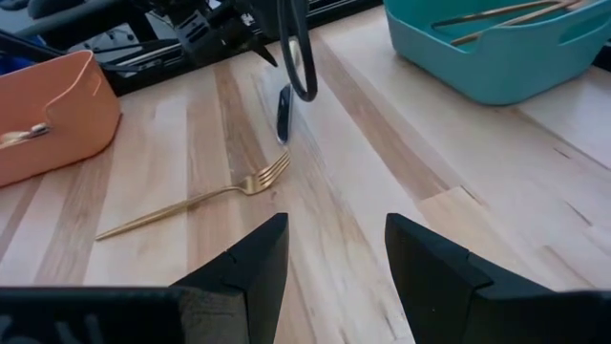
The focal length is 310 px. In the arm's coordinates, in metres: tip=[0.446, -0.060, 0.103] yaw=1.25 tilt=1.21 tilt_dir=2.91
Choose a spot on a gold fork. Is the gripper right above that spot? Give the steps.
Gold fork: at (258, 182)
Where the gripper would land: (368, 334)
Error right in the image ≈ -0.081 m
Error up in the image ≈ 0.134 m
Image right, in the arm's axes = (cos(yaw), sin(yaw)) = (cos(1.25), sin(1.25)) = (0.315, 0.949)
Image up, in the arm's axes = (-sin(yaw), cos(yaw)) = (-0.949, 0.315)
Move = error right × image right + error up × image up = -0.081 × (0.315, 0.949) + 0.134 × (-0.949, 0.315) = (-0.153, -0.035) m
Target = tip + move = (0.446, -0.060) + (-0.153, -0.035) = (0.293, -0.095) m
Length of the move = √((-0.153)² + (-0.035)²) = 0.157 m
Lined up (within 0.02 m)? 0.157 ≥ 0.02, so no
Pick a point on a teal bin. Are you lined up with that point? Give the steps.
Teal bin: at (525, 57)
Where the gripper would land: (368, 334)
Error right in the image ≈ 0.150 m
Error up in the image ≈ 0.167 m
Image right, in the arm's axes = (cos(yaw), sin(yaw)) = (cos(1.25), sin(1.25)) = (0.315, 0.949)
Image up, in the arm's axes = (-sin(yaw), cos(yaw)) = (-0.949, 0.315)
Move = error right × image right + error up × image up = 0.150 × (0.315, 0.949) + 0.167 × (-0.949, 0.315) = (-0.111, 0.195) m
Target = tip + move = (0.446, -0.060) + (-0.111, 0.195) = (0.335, 0.135) m
Length of the move = √((-0.111)² + 0.195²) = 0.224 m
Lined up (within 0.02 m)? 0.224 ≥ 0.02, so no
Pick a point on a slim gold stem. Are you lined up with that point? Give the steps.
Slim gold stem: at (177, 208)
Where the gripper would land: (368, 334)
Error right in the image ≈ -0.157 m
Error up in the image ≈ 0.117 m
Image right, in the arm's axes = (cos(yaw), sin(yaw)) = (cos(1.25), sin(1.25)) = (0.315, 0.949)
Image up, in the arm's axes = (-sin(yaw), cos(yaw)) = (-0.949, 0.315)
Move = error right × image right + error up × image up = -0.157 × (0.315, 0.949) + 0.117 × (-0.949, 0.315) = (-0.160, -0.112) m
Target = tip + move = (0.446, -0.060) + (-0.160, -0.112) = (0.286, -0.172) m
Length of the move = √((-0.160)² + (-0.112)²) = 0.195 m
Lined up (within 0.02 m)? 0.195 ≥ 0.02, so no
